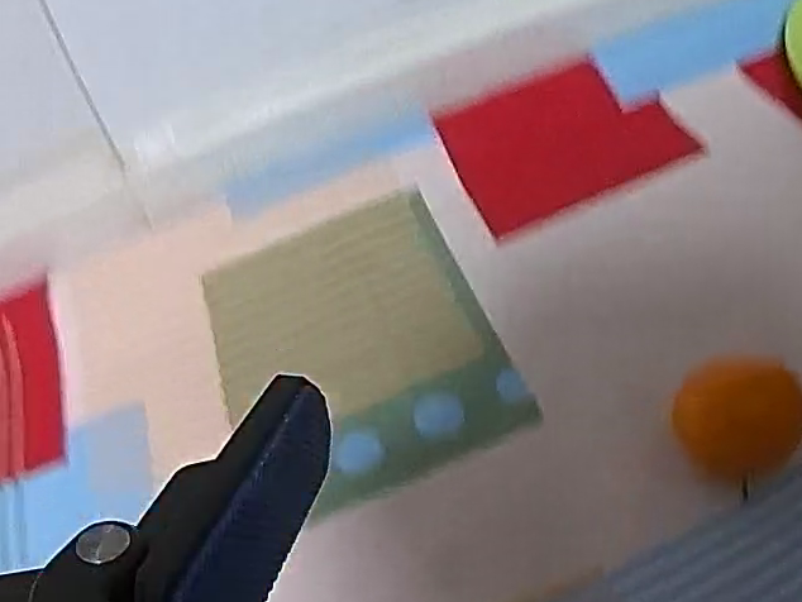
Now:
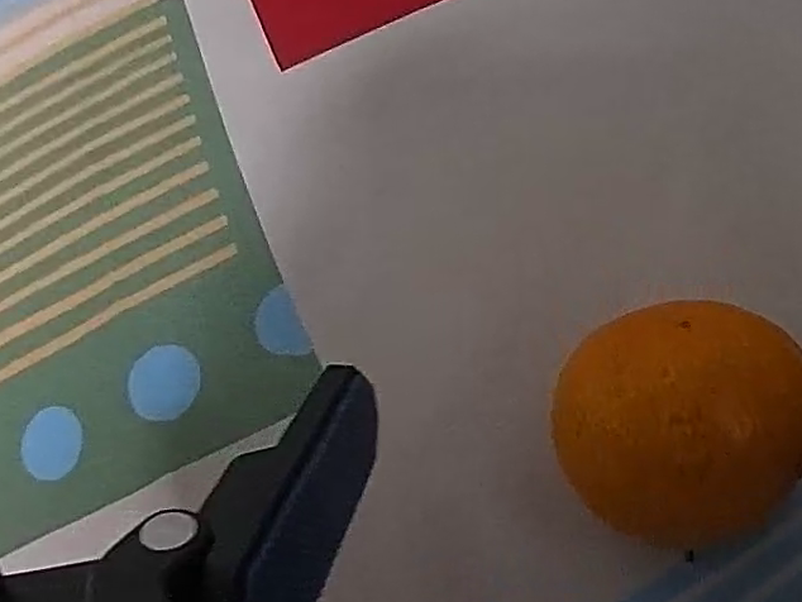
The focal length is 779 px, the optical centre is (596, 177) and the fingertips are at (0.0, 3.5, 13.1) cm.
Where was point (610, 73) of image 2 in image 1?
[699, 244]
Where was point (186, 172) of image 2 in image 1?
[439, 301]
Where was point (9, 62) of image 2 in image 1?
[290, 224]
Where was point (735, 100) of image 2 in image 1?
[774, 258]
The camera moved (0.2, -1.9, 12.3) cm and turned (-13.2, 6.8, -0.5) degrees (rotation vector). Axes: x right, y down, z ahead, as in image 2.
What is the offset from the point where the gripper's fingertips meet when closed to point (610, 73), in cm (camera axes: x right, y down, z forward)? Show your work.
Match in image 1: (699, 244)
Lens distortion: small
Corrected for the turn = (699, 244) rotated by (13.2, -6.8, 0.5) degrees = (606, 64)
Shift in y = 64 - 73 = -9 px, too small to triangulate
Estimated depth ~ 18.4 cm
Right of the camera = (x - centre x) * depth / focal length = (610 - 596) * 18.4 / 779 = 0.3 cm
Down from the camera = (y - centre y) * depth / focal length = (73 - 177) * 18.4 / 779 = -2.5 cm
Offset = (right, down, depth) - fingertips = (0.3, -2.5, 18.4) - (0.0, 3.5, 13.1) = (0.3, -6.0, 5.3) cm
Between the fingers? no
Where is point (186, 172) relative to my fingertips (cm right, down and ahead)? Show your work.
Match in image 1: (439, 301)
Lens distortion: too large to triangulate
Estimated depth ~ 16.5 cm
Right of the camera ~ -9.6 cm
Down from the camera ~ -0.1 cm
Offset = (right, down, depth) - fingertips = (-9.6, -0.1, 16.5) - (0.0, 3.5, 13.1) = (-9.6, -3.6, 3.4) cm
Between the fingers? no
